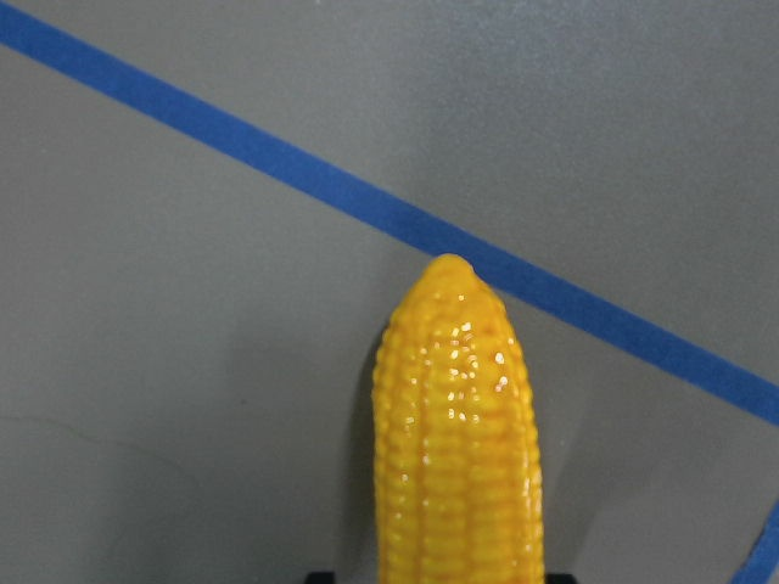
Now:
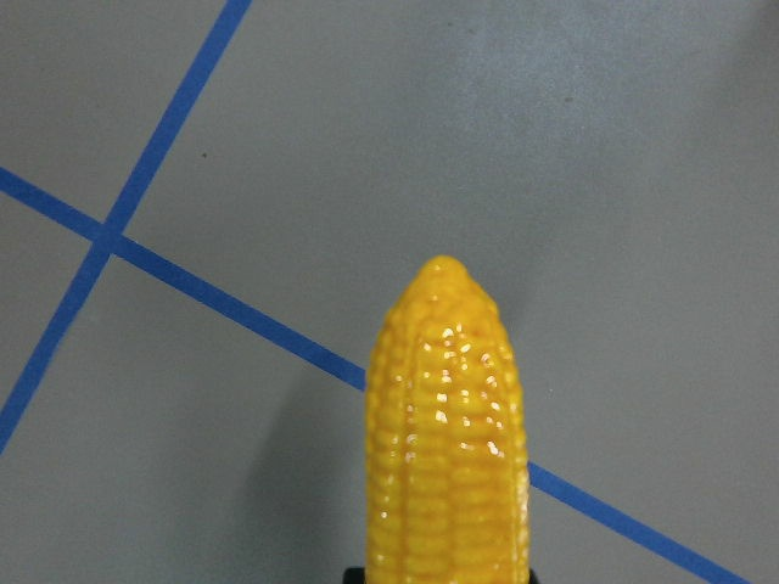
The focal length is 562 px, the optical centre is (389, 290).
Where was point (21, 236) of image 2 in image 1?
out of view
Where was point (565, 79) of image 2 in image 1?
out of view
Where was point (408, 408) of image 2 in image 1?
moved
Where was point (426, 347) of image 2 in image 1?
moved
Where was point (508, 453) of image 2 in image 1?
moved
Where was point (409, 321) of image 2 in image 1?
moved
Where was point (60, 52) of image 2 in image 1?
out of view
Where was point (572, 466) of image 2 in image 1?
[368, 147]
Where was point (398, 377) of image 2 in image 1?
moved
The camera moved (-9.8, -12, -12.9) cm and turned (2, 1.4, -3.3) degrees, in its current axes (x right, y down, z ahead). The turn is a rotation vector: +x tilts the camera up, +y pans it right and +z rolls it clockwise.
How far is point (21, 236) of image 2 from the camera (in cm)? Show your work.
Match in image 1: out of view, so can't triangulate
Depth by eye: about 26.4 cm
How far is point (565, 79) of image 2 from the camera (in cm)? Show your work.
Match in image 1: out of view, so can't triangulate
Depth by eye: about 26.4 cm
